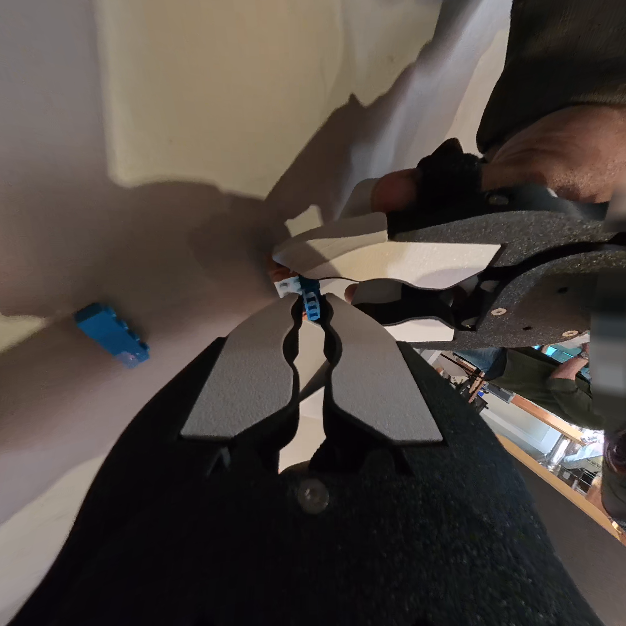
the spot at pixel x=67, y=56 z distance from camera (m)	0.075
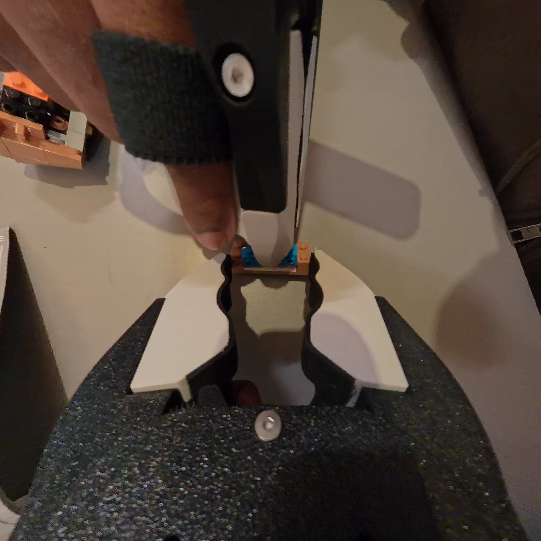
the spot at pixel x=495, y=333 z distance from camera (m)	0.164
